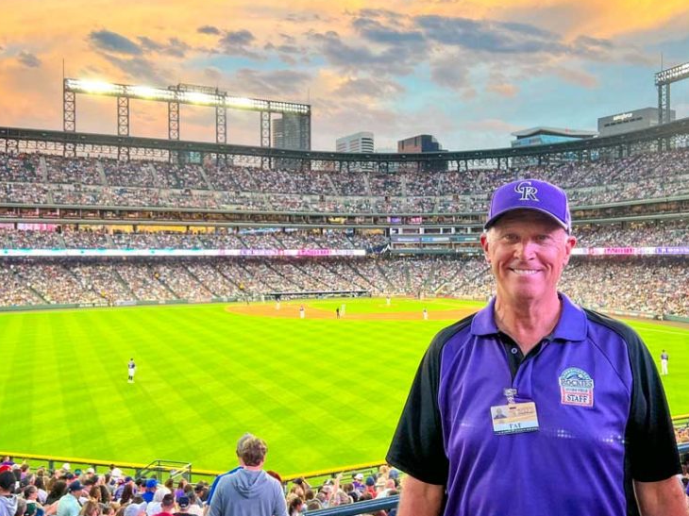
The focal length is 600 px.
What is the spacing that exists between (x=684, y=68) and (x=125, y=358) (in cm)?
7742

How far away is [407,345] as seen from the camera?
38.2 metres

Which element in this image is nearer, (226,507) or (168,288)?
(226,507)

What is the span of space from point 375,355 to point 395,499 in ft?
103

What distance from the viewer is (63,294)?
65.3m

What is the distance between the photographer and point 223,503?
6499 mm

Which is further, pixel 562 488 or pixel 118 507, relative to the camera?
pixel 118 507

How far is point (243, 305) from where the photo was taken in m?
68.1

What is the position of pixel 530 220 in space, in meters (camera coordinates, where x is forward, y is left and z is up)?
(2.94, -0.92, 0.18)

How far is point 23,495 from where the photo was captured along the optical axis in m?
11.8

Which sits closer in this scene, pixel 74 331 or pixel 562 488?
pixel 562 488

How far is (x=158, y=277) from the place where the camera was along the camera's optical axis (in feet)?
245

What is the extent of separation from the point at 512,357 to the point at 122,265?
7918 cm

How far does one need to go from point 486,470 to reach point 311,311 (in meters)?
57.6

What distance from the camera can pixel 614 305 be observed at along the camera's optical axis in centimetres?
6075

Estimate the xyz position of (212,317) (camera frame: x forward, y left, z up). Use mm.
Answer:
(54787, 11934, -5422)

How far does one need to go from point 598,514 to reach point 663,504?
0.38 metres

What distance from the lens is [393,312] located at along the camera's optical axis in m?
57.7

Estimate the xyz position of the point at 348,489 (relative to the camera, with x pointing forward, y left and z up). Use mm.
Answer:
(13455, -101, -5184)

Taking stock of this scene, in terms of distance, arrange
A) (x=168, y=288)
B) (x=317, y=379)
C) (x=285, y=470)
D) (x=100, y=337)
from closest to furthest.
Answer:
(x=285, y=470) → (x=317, y=379) → (x=100, y=337) → (x=168, y=288)

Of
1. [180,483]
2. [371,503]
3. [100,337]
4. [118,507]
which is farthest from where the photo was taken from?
[100,337]

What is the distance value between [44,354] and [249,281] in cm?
4398

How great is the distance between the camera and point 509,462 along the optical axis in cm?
245
